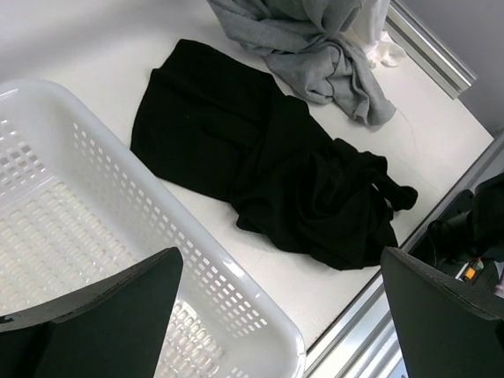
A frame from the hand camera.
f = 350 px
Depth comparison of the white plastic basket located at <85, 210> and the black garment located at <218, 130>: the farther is the black garment.
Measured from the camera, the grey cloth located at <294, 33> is 47.4 cm away.
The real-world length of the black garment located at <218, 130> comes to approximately 36.9 cm.
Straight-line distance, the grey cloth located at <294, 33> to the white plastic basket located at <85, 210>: 35.1 cm.
